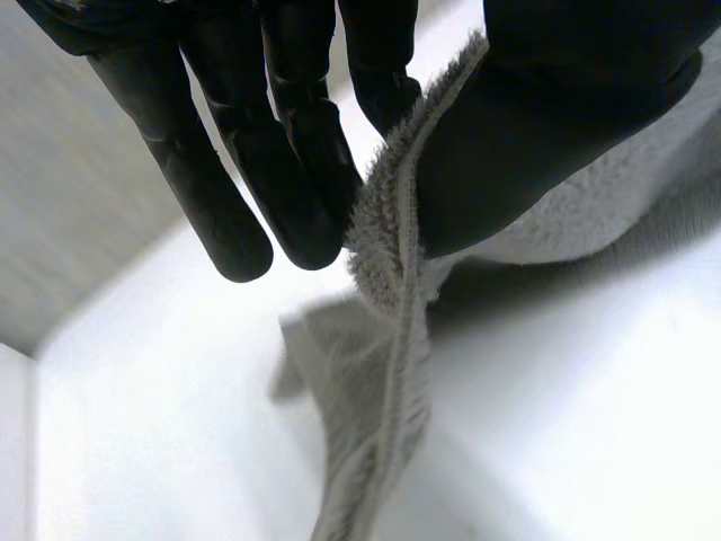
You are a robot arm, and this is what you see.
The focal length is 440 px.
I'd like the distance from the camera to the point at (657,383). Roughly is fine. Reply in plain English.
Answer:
267 mm from the camera.
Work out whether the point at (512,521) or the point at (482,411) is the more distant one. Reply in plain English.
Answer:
The farther one is the point at (482,411).
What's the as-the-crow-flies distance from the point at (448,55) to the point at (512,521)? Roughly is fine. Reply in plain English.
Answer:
Straight line: 588 mm.
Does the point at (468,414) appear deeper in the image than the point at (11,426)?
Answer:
no
